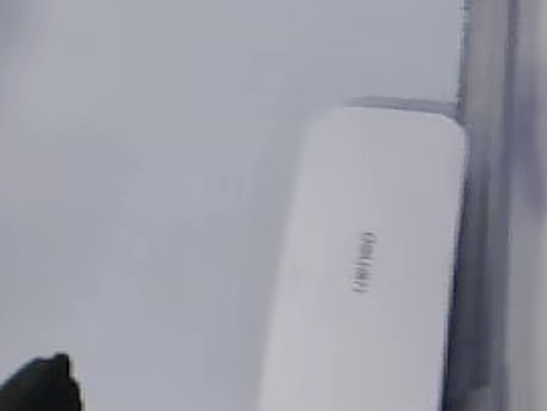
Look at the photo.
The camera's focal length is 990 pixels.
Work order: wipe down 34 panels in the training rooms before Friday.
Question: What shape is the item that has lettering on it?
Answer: The part in view looks like a long rectangle with rounded corners.

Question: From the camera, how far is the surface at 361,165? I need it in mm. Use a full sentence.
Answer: Relative to the camera, the surface at 361,165 sits at a depth of 359 mm.

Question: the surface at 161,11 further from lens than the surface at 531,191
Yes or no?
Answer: yes

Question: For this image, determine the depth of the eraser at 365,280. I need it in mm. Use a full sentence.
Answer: The estimated depth of the eraser at 365,280 from the camera is 335 mm.

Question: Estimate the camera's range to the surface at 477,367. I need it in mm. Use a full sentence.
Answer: The distance between the lens and the surface at 477,367 is 349 mm.

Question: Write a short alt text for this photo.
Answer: A white item with small dark lettering lies on a pale surface beside a grey edge.

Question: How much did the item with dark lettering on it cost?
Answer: The photo can't show that.

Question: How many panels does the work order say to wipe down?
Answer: The work order says to wipe down 34 panels.

